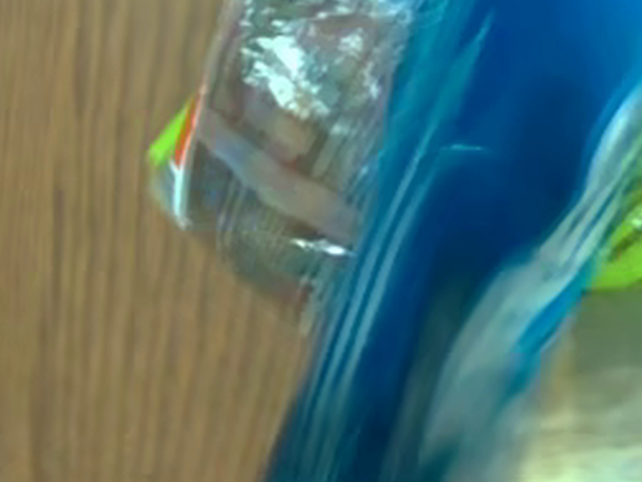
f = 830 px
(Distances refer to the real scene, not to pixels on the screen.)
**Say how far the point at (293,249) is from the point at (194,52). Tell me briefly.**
Straight-line distance, the point at (293,249) to the point at (194,52): 0.079m.

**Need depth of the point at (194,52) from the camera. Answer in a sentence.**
The point at (194,52) has a depth from the camera of 0.252m.

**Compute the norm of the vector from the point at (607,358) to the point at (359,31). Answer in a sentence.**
From the point at (607,358) to the point at (359,31) it is 0.092m.

